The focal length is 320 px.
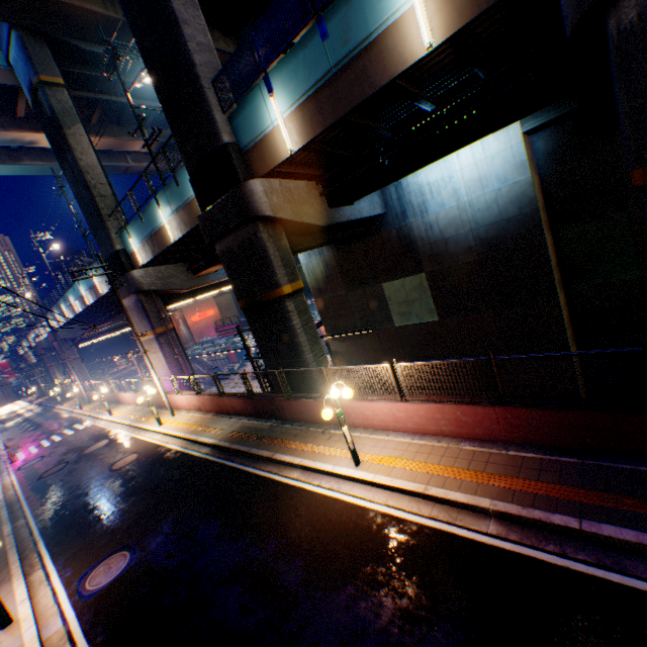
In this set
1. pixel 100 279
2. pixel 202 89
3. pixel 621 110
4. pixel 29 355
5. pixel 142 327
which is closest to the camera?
pixel 621 110

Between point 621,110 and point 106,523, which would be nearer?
point 621,110

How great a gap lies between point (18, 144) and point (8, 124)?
6.02 ft

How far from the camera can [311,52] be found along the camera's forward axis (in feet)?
31.4

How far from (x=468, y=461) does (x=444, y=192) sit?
14.0 m

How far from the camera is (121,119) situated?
3086cm

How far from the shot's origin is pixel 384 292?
21188mm

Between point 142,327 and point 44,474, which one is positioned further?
point 142,327

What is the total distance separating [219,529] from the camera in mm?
8594

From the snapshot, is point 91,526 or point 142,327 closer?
point 91,526

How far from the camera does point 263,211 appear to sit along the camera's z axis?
12.4m

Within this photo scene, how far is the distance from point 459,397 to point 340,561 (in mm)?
4455

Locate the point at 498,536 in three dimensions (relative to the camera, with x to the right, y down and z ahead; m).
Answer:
(3.17, 3.84, 5.84)

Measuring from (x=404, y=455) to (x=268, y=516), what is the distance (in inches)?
154

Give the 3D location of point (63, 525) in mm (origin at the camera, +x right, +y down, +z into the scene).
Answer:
(-9405, 7286, 11688)

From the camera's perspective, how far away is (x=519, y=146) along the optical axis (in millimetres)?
14383

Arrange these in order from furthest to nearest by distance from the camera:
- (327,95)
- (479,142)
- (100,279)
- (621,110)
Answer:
(100,279)
(479,142)
(327,95)
(621,110)

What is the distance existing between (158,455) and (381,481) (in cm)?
1160

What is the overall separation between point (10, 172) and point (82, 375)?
26323 millimetres

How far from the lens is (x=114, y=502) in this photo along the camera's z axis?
39.2 ft

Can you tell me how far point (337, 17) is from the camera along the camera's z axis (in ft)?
28.9

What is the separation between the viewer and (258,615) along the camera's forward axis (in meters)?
5.97

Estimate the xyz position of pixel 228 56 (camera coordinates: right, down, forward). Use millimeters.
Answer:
(-7921, -22408, 27109)
